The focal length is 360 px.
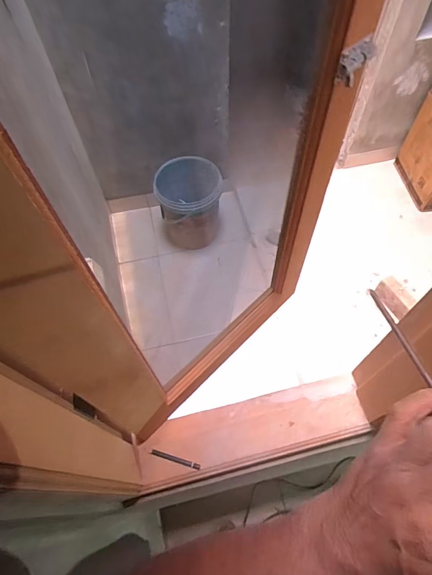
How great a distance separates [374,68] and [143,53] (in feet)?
3.487

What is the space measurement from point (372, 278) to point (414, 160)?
77.1cm

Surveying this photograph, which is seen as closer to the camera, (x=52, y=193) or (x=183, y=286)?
(x=52, y=193)

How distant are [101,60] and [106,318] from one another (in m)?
1.443

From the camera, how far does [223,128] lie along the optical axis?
5.653ft

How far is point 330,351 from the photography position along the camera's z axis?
4.959ft

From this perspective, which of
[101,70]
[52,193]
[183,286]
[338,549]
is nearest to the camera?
[338,549]

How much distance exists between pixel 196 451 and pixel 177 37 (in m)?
1.435

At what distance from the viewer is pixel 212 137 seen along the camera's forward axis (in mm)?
1755

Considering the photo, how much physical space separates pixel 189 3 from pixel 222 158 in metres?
0.678

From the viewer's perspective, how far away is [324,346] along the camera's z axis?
1526 mm

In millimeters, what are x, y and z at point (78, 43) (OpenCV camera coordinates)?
(-494, -880, 1286)

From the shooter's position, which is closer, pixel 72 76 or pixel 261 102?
pixel 72 76

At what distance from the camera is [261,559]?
28.5cm

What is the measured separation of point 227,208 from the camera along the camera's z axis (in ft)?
6.302

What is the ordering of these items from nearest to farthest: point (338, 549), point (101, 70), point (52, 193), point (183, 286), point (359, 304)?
1. point (338, 549)
2. point (52, 193)
3. point (101, 70)
4. point (359, 304)
5. point (183, 286)

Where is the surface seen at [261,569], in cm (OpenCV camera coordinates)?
(3.5, 22.2, 28.1)

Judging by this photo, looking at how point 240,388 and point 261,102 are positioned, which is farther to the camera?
point 261,102

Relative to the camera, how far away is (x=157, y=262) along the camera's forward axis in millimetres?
1846

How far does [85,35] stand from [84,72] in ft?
0.420

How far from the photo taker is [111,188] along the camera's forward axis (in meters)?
1.884

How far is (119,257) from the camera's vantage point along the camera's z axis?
1834 mm

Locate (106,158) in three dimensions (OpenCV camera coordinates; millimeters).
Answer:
(-510, -604, 1667)
